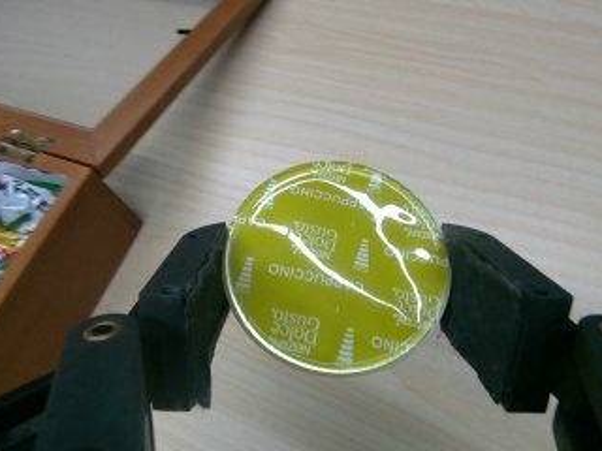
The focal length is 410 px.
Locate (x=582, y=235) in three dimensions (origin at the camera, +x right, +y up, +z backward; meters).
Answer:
(0.130, -0.005, -0.189)

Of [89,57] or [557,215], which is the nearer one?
[557,215]

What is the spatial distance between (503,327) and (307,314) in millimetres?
35

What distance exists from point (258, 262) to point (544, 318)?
52mm

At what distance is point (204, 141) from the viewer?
0.24 m

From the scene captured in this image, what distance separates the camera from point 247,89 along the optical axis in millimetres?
253

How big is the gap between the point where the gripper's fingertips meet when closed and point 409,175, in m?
0.12

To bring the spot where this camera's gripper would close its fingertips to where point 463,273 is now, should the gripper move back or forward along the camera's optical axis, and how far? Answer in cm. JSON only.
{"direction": "back", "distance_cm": 3.2}

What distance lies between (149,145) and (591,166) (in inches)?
9.39

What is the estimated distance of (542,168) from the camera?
0.21 meters

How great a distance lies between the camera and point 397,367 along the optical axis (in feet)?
0.56

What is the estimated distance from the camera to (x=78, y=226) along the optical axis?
0.565ft

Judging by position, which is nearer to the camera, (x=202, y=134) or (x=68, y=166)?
(x=68, y=166)

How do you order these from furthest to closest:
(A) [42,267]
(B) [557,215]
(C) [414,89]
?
(C) [414,89], (B) [557,215], (A) [42,267]

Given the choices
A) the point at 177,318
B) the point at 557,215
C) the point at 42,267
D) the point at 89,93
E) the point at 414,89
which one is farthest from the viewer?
the point at 89,93

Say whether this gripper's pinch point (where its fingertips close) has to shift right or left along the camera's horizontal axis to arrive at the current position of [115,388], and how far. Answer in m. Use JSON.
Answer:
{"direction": "left", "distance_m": 0.031}

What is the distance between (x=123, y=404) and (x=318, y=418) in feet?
0.44

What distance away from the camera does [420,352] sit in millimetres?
174

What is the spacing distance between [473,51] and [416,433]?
21.5cm

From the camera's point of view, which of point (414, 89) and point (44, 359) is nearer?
point (44, 359)

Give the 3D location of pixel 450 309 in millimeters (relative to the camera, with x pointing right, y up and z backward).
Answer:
(32, -18, -86)

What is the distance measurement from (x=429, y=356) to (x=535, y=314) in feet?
0.38

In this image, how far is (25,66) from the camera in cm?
28.5

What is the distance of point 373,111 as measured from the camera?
23.5 centimetres

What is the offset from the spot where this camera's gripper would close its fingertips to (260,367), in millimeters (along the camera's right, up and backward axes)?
(-25, -56, -66)

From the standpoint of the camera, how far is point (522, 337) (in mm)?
66

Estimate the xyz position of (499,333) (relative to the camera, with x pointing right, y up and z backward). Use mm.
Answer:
(34, -19, -71)
